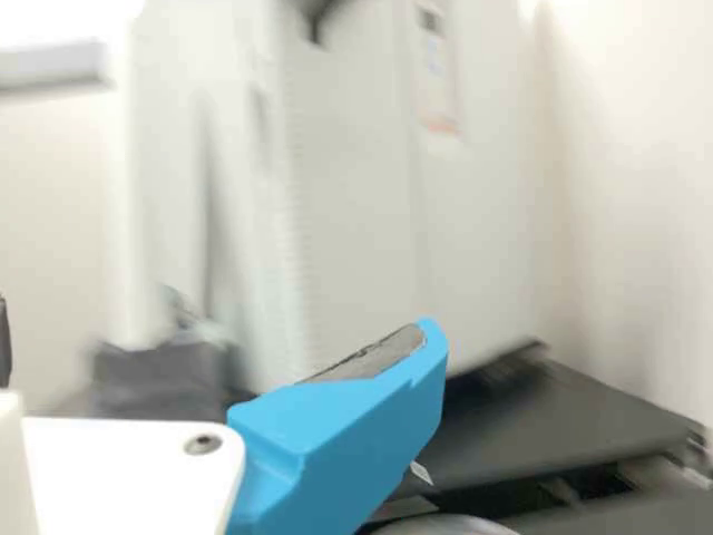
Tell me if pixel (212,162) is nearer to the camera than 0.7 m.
yes
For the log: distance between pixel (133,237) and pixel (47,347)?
0.50 m
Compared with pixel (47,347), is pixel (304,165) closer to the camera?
yes
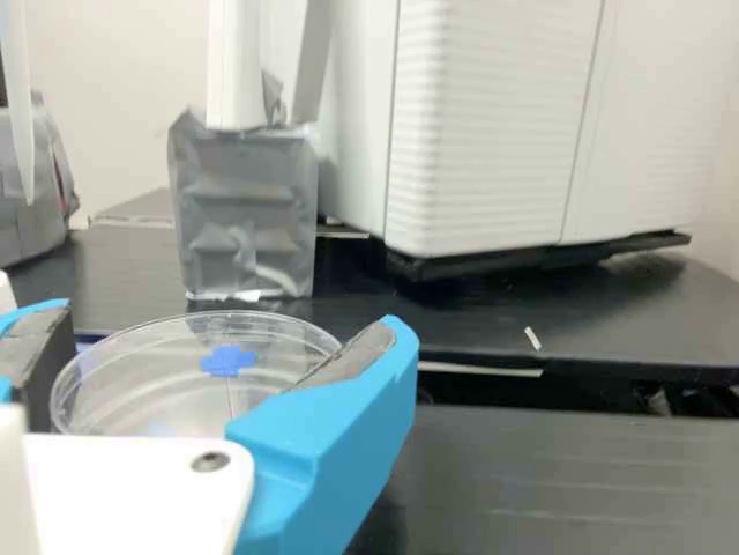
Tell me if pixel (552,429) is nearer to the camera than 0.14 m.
no
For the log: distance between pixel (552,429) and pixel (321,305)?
0.18 m
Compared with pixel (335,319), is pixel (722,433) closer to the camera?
yes
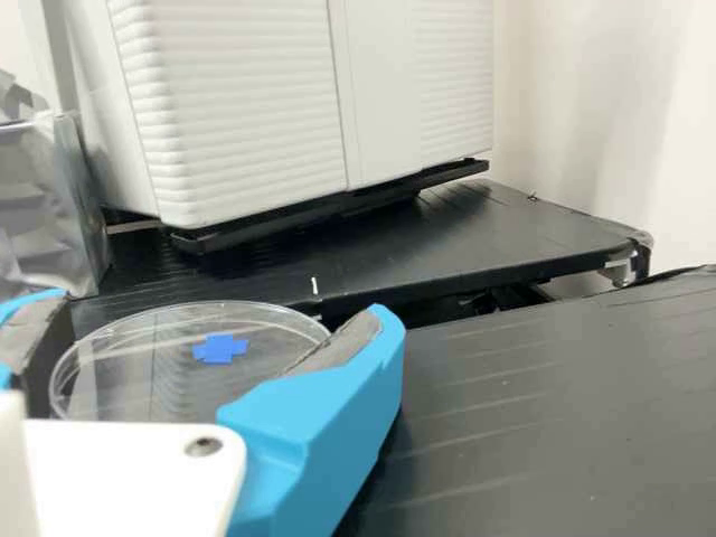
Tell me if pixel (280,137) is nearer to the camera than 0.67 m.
yes
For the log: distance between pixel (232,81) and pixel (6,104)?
0.16 m
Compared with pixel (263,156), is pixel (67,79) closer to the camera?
no
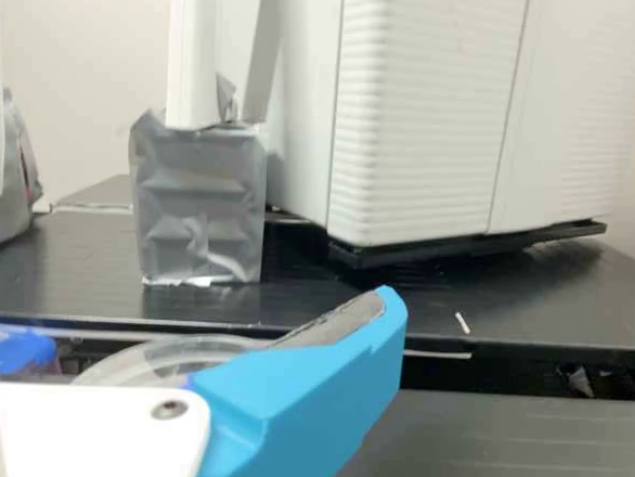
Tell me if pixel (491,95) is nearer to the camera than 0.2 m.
no
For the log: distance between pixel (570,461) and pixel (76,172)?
0.79 m
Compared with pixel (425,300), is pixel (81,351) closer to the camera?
yes
